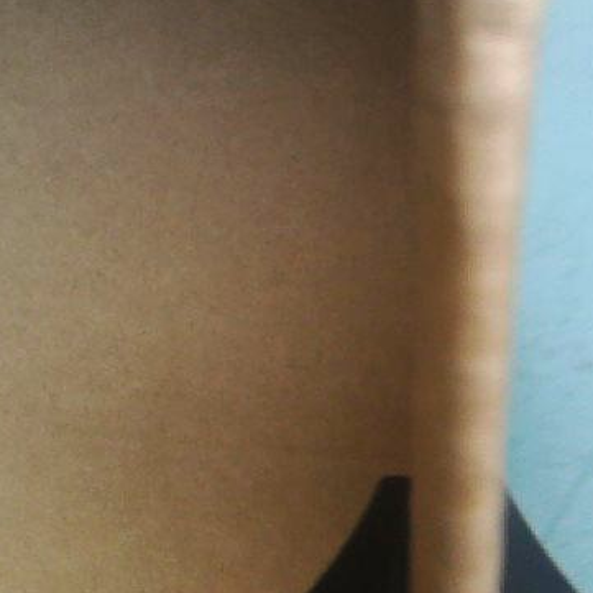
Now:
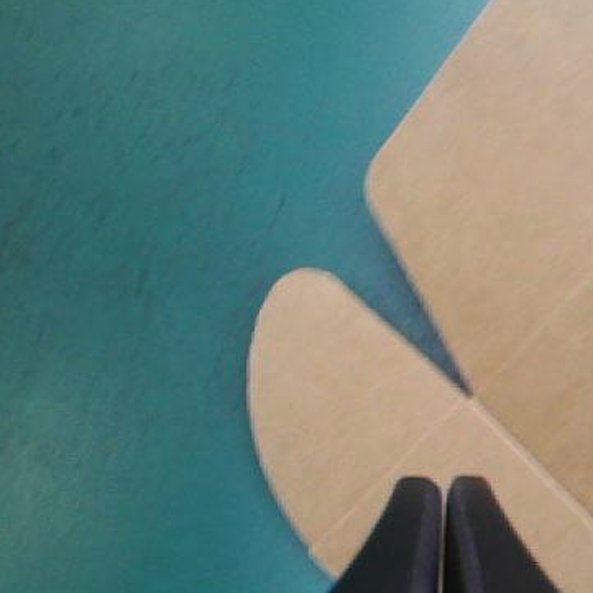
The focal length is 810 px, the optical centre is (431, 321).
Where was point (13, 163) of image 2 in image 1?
out of view
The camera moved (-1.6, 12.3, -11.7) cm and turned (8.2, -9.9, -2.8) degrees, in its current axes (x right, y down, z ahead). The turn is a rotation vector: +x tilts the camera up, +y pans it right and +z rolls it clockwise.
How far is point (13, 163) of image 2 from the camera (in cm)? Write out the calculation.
Same point in image 1: out of view, so can't triangulate
Depth ≈ 39.6 cm
